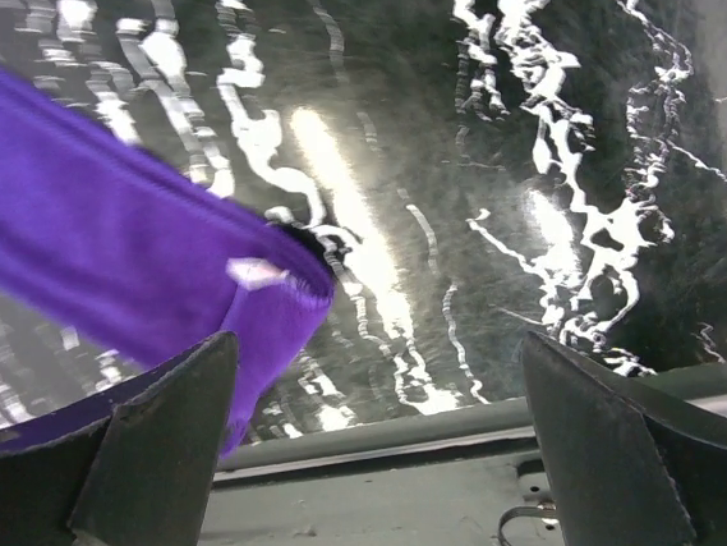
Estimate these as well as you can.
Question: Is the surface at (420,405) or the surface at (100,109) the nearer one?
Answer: The surface at (100,109)

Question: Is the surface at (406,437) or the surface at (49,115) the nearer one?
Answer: The surface at (49,115)

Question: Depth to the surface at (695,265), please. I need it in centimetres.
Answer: Around 23.9 cm

